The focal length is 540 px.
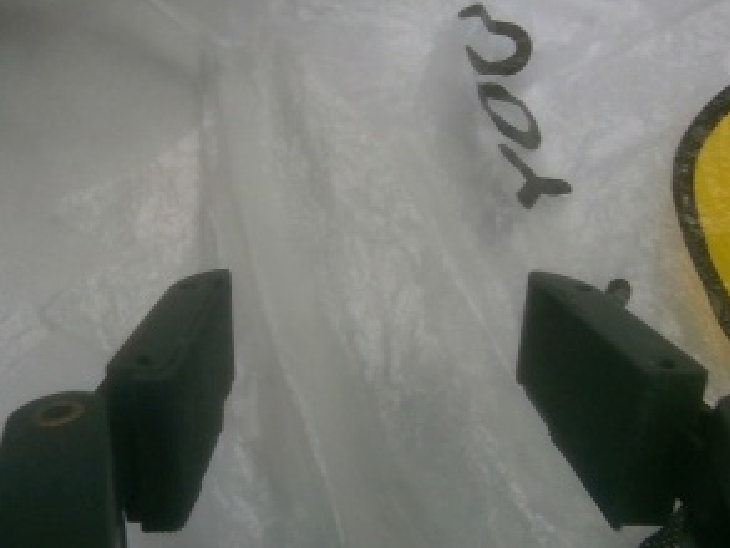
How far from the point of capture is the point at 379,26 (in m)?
0.19

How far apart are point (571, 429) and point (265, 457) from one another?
0.251 feet

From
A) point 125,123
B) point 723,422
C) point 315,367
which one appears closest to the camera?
point 723,422

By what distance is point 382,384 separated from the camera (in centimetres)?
14.1

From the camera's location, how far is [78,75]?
167mm

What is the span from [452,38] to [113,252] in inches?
5.17

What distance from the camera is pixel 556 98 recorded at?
0.18 metres

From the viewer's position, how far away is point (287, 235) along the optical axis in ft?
0.51

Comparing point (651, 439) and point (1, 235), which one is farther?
point (1, 235)

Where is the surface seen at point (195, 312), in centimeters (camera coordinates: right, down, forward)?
(-2.6, 0.6, 8.3)

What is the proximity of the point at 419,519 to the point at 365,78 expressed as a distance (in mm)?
132

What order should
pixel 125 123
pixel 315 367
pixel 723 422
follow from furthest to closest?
pixel 125 123, pixel 315 367, pixel 723 422

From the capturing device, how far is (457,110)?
0.578 feet

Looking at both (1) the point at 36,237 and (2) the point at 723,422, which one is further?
(1) the point at 36,237

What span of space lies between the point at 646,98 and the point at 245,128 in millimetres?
130

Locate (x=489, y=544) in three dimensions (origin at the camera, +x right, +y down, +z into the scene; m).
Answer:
(0.029, 0.064, 0.130)

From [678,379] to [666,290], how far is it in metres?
0.10

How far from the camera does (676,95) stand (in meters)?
0.18

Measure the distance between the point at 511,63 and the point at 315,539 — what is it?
0.16 metres

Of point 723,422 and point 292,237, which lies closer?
point 723,422

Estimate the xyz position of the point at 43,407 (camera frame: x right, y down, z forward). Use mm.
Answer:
(-40, 17, 64)

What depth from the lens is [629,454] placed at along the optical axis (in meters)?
0.07

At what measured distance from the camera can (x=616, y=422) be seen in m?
0.07
